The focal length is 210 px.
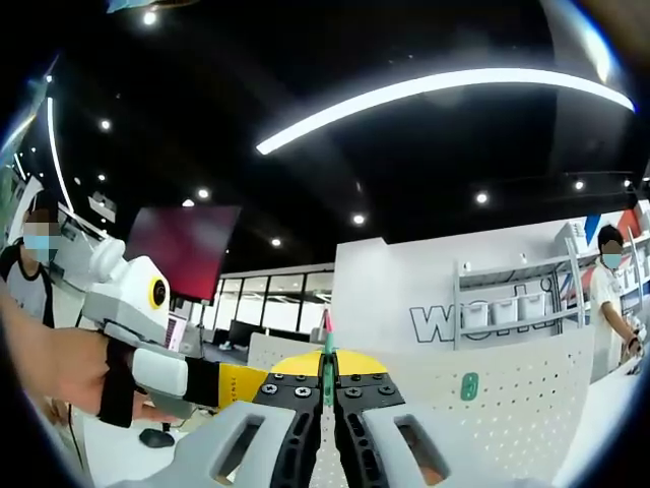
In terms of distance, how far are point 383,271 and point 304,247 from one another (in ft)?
5.409

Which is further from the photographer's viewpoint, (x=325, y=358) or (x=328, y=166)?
(x=328, y=166)

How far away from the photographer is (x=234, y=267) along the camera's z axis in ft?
17.543

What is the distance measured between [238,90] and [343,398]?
2451mm

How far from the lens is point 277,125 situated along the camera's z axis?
1960 mm

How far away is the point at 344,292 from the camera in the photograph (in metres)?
2.925

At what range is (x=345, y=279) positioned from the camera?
9.872 feet

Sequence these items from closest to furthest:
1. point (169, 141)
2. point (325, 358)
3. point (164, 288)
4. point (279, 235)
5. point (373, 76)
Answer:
point (325, 358) < point (164, 288) < point (373, 76) < point (169, 141) < point (279, 235)

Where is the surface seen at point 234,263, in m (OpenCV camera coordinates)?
(-2.436, 0.310, 5.179)

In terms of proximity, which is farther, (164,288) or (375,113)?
(375,113)

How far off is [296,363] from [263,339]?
1.384 ft

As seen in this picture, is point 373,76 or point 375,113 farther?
point 375,113

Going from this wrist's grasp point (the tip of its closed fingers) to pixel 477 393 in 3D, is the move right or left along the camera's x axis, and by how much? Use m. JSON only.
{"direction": "right", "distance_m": 0.203}

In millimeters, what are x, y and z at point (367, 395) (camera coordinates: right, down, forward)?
(13, 50, 62)

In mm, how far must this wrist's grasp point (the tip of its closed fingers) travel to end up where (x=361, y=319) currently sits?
2704

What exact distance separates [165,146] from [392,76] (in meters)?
2.996

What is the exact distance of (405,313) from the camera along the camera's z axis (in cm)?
253.4

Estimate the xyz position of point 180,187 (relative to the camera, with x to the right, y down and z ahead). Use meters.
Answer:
(-2.477, -1.075, 2.855)

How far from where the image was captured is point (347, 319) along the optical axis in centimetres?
273.0

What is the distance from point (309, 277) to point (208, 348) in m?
2.435

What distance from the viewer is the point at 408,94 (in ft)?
3.495

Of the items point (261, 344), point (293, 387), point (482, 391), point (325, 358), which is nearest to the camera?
point (293, 387)

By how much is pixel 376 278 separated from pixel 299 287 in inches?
75.91

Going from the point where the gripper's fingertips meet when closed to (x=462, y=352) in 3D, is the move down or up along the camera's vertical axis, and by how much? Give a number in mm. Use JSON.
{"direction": "down", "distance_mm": 91}

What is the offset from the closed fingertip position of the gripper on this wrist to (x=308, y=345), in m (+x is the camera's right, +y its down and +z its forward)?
(-0.050, 0.126, 0.261)

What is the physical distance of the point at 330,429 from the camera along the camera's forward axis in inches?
11.32

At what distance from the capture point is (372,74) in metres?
1.357
